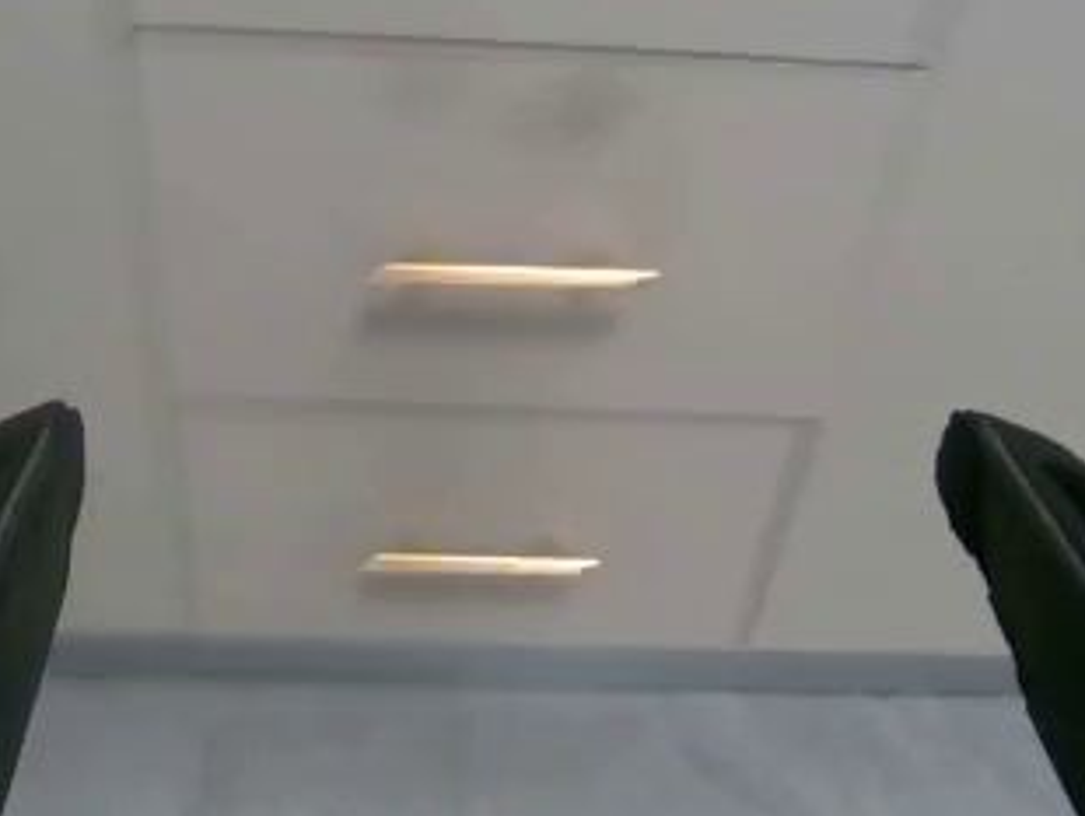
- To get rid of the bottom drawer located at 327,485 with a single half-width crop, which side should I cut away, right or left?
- Left.
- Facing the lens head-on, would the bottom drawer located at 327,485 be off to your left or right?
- Right.
